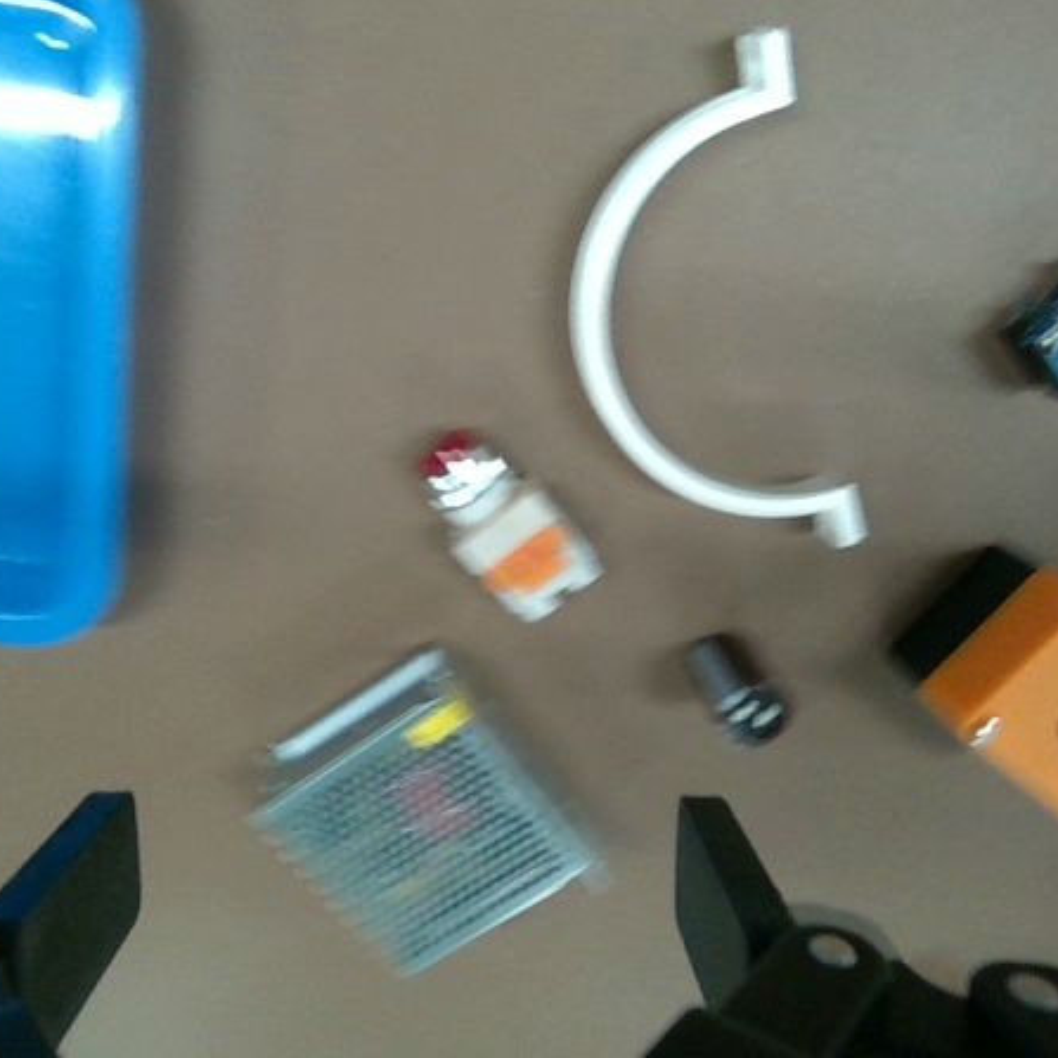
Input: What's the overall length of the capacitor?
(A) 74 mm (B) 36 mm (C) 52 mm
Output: (C) 52 mm
